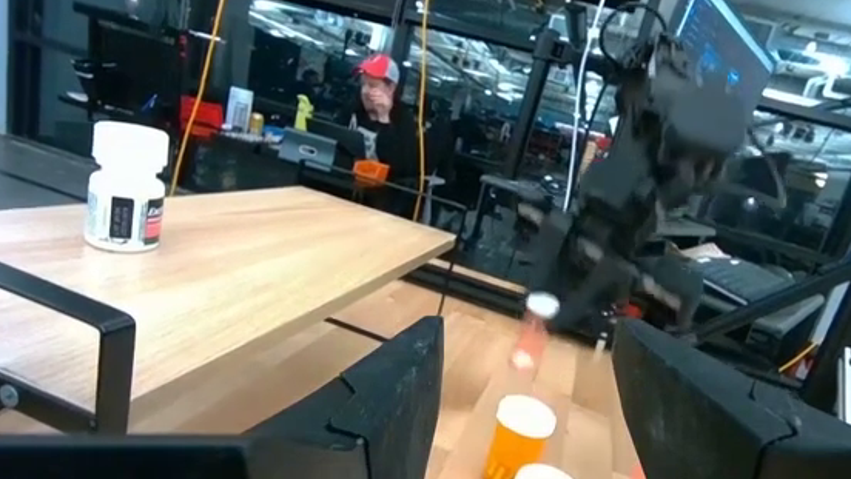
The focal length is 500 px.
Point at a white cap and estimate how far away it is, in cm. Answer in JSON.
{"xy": [130, 144], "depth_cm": 26.4}
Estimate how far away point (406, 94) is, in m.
2.660
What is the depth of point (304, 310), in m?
0.271
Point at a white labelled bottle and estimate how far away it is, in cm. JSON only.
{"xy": [127, 190], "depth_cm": 26.8}
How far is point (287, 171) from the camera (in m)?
2.173
